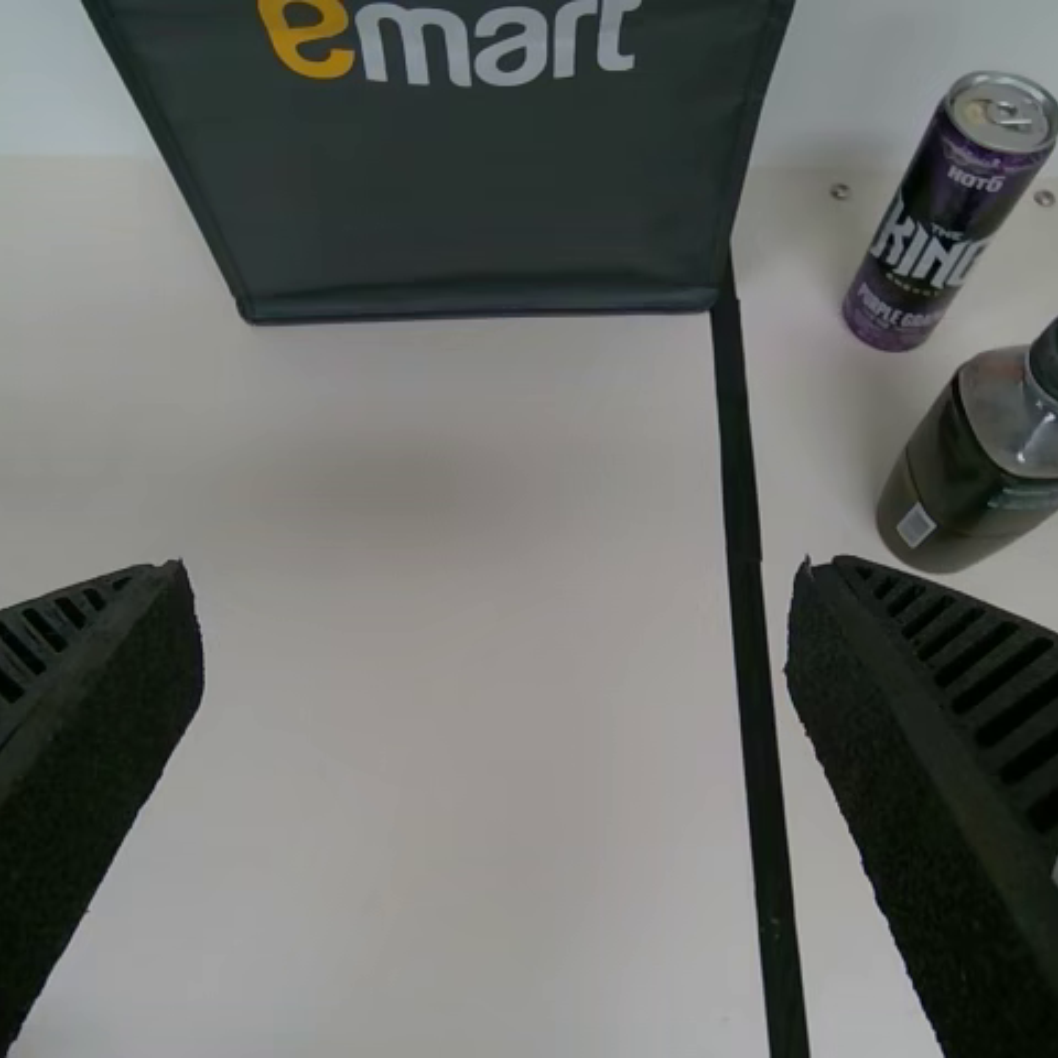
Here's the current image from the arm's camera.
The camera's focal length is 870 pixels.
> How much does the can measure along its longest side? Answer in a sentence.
It's about 155 millimetres long.
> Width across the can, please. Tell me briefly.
The can: about 52 millimetres.
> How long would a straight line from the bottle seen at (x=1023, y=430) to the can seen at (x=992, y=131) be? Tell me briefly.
152 millimetres or so.
